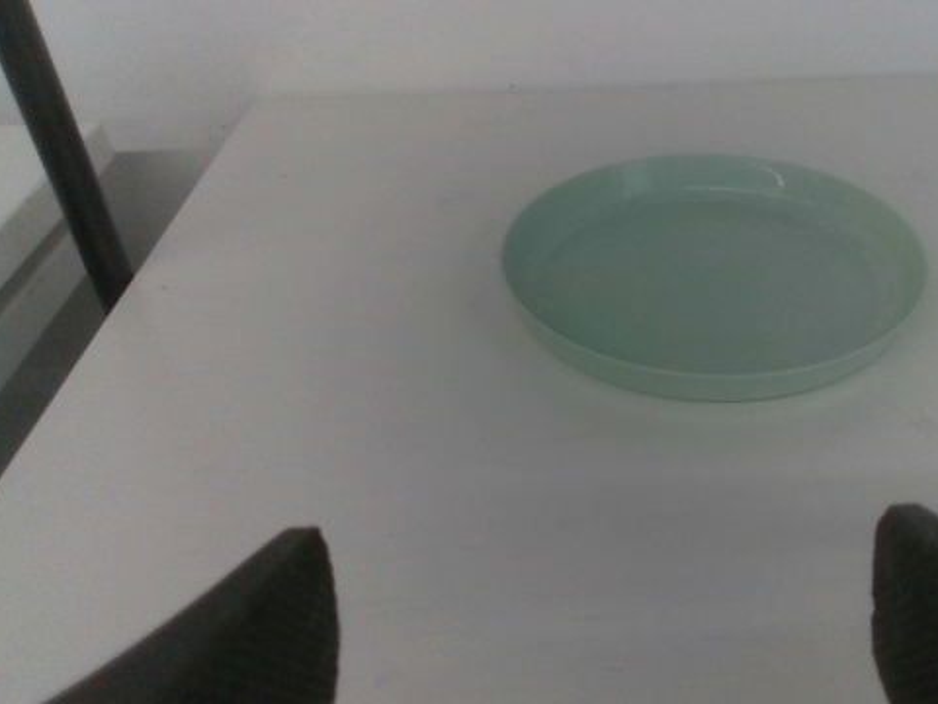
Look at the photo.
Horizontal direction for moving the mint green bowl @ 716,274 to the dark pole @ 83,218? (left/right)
left

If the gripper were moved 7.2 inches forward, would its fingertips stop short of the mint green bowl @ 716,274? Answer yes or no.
Yes

